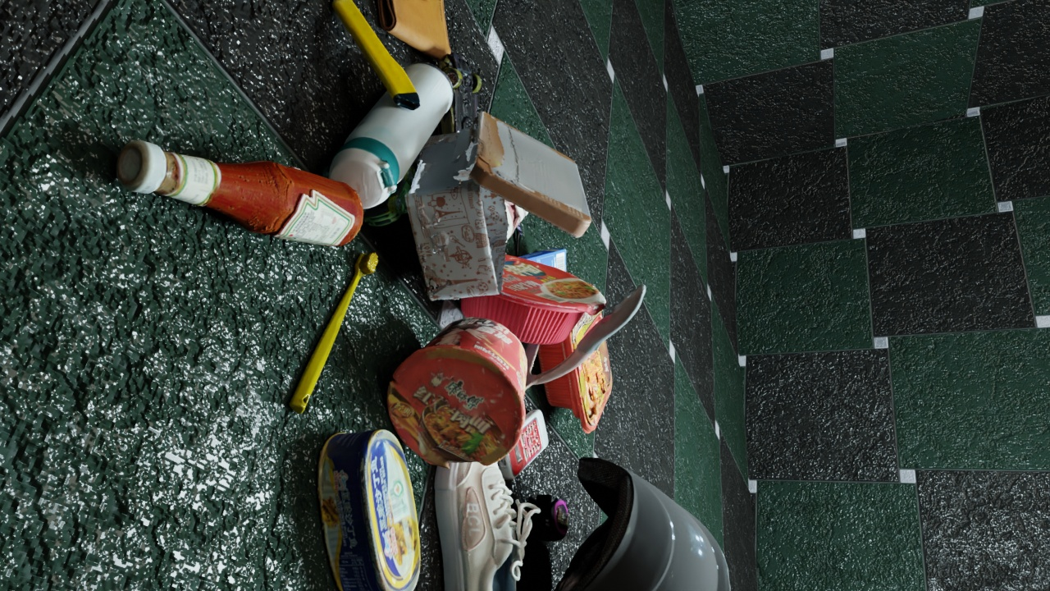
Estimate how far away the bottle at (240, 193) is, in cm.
58.2
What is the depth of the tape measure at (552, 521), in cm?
100.9
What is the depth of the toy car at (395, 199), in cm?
77.3
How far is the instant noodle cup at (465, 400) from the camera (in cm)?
77.3
